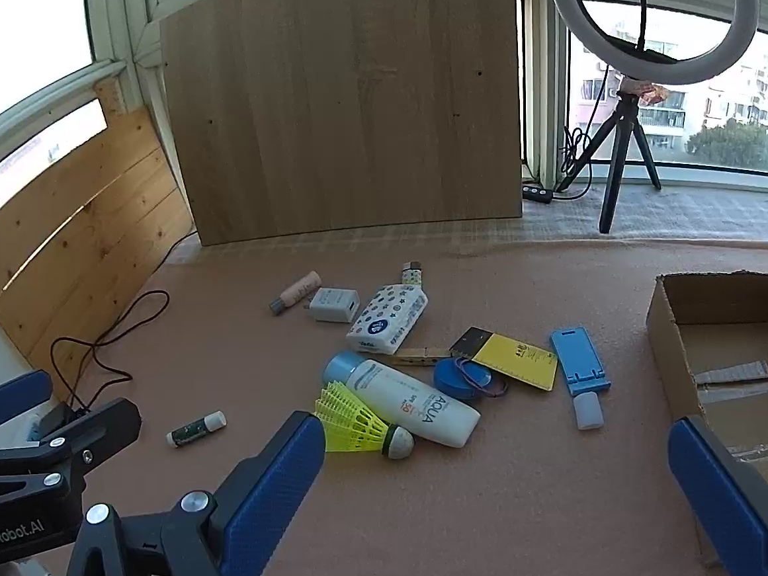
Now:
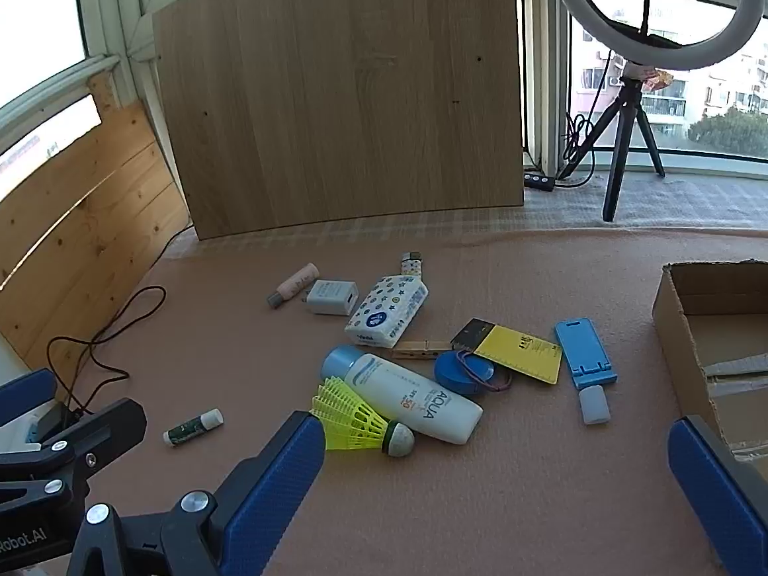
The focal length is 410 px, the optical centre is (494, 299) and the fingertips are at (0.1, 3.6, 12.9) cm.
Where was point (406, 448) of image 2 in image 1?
[405, 451]
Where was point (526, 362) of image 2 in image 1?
[522, 369]
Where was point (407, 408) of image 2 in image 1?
[406, 412]
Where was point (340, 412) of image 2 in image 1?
[341, 415]
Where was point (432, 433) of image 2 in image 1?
[430, 436]
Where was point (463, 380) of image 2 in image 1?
[461, 386]
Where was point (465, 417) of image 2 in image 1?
[462, 421]
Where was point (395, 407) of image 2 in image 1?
[395, 411]
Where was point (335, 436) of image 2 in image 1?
[336, 438]
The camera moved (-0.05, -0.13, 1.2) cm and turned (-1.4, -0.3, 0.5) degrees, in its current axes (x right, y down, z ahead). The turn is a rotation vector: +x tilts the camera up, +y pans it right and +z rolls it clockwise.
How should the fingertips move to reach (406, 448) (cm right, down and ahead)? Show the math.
Match in image 1: (405, 451)
Lens distortion: small
Corrected for the turn = (405, 451) rotated by (1.4, 0.3, -0.5) degrees = (409, 440)
Shift in y = 440 - 448 = -8 px, too small to triangulate
Estimated depth ≈ 28.9 cm
Right of the camera ≈ -6.7 cm
Down from the camera ≈ 11.3 cm
Offset = (right, down, depth) - fingertips = (-6.7, 11.3, 28.9) - (0.1, 3.6, 12.9) = (-6.8, 7.7, 16.0) cm
Between the fingers? no
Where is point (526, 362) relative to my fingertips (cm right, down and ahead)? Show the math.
Match in image 1: (522, 369)
Lens distortion: small
Corrected for the turn = (522, 369) rotated by (1.4, 0.3, -0.5) degrees = (525, 358)
Shift in y = 358 - 362 = -4 px, too small to triangulate
Estimated depth ≈ 35.2 cm
Right of the camera = (x - centre x) * depth / focal length = (526 - 494) * 35.2 / 410 = 2.7 cm
Down from the camera = (y - centre y) * depth / focal length = (362 - 299) * 35.2 / 410 = 5.4 cm
Offset = (right, down, depth) - fingertips = (2.7, 5.4, 35.2) - (0.1, 3.6, 12.9) = (2.6, 1.8, 22.3) cm
Between the fingers? no
